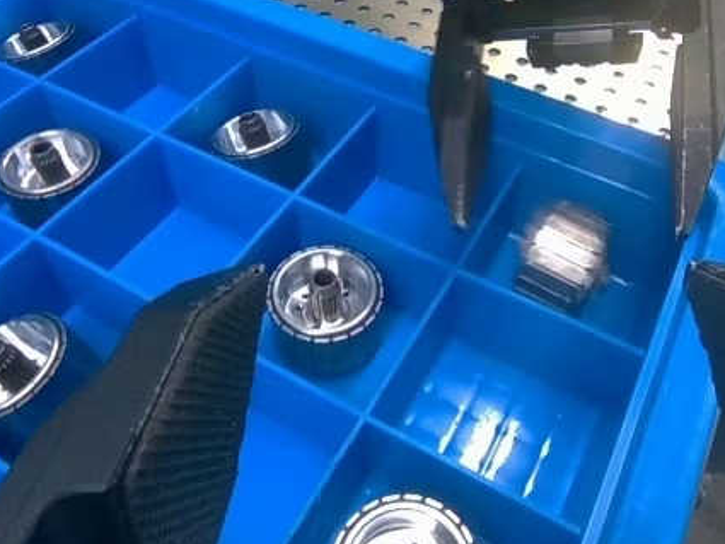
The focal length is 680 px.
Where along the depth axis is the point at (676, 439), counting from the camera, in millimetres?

Somewhere near 144 millimetres.

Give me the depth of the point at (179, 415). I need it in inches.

It's roughly 2.8 inches from the lens.

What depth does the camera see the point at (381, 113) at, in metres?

The depth is 0.241 metres.

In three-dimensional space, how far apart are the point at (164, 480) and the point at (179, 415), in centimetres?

0.6 centimetres

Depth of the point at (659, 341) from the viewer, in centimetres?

Depth: 16.2 centimetres.

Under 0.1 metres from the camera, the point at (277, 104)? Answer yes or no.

no

